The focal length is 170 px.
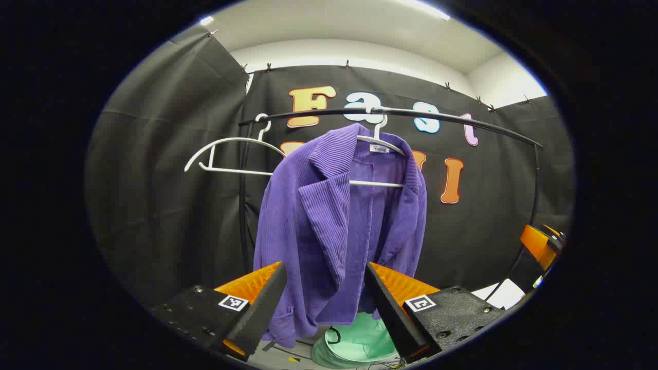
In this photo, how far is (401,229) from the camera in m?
0.317

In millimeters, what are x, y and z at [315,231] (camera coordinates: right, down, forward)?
(-17, 68, 211)

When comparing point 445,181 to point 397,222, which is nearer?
point 397,222

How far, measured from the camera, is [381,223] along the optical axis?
339mm

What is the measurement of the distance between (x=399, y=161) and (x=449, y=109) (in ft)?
2.966

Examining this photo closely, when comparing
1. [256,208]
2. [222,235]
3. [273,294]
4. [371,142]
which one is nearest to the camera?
[273,294]

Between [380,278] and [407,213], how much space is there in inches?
9.87

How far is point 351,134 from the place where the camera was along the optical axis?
0.251 metres

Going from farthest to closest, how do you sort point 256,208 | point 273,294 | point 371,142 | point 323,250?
1. point 256,208
2. point 371,142
3. point 323,250
4. point 273,294

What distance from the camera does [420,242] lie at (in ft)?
1.104

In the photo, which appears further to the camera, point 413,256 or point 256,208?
point 256,208

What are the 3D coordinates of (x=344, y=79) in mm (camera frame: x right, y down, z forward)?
(96, -750, 812)

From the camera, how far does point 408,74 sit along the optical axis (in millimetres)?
785

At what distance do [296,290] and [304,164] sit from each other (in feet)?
0.759

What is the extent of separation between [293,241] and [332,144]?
0.173 m

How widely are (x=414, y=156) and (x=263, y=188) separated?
84.6 centimetres

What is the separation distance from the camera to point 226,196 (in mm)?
742

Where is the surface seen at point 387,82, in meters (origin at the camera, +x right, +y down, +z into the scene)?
(0.368, -0.729, 0.782)

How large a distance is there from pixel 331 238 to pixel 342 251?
33 millimetres

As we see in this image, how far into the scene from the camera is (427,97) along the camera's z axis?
755mm

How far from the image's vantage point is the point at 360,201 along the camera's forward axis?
1.053 feet

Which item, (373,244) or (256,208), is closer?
(373,244)

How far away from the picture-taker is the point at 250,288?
0.080m
